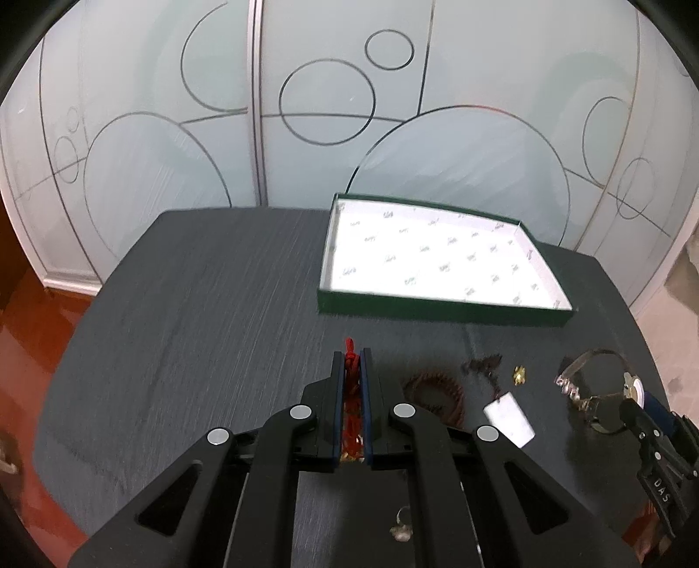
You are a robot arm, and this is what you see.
How far from the spot at pixel (415, 438) is the spot at pixel (293, 471)? In centimetres, please. Tell me briefly.
About 3.2 cm.
Report the depth value at the spot at pixel (414, 229). In centimetres, please. Tell me briefly.
Roughly 39.6 cm from the viewpoint.
please estimate depth for the spot at pixel (415, 438)
In centimetres, please. Tell me briefly.
6.2 cm from the camera.
I want to know how far the spot at pixel (268, 284) is from the spot at pixel (349, 218). In centimetres, please. Tell me briefly.
About 17.3 cm apart.
Can you measure the spot at pixel (245, 391) to the spot at pixel (170, 407)? In centimetres, please. Tell me briefly.
Estimated: 7.7 cm.
Which of these is closer to the viewer: the spot at pixel (268, 284) or the spot at pixel (293, 471)? Answer in a sentence.
It's the spot at pixel (293, 471).
